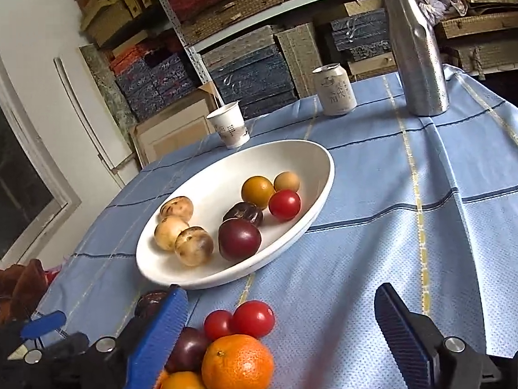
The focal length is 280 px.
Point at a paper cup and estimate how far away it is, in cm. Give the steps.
Location: (230, 125)
Edge pixels: (215, 131), (244, 121)
Span in the image = sqrt((244 - 215)^2 + (131 - 121)^2) = 31 px
Actual span ≈ 6.2 cm
Depth = focal length * actual span / span in the image = 280 * 6.2 / 31 = 56.0 cm
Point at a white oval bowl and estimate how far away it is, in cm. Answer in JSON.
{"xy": [303, 156], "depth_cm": 35.6}
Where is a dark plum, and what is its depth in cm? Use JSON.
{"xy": [239, 239], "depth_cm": 24.4}
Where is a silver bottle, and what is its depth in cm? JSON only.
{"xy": [415, 46], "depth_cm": 30.7}
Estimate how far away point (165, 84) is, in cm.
145.6
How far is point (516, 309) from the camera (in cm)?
12.5
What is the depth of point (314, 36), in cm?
118.2
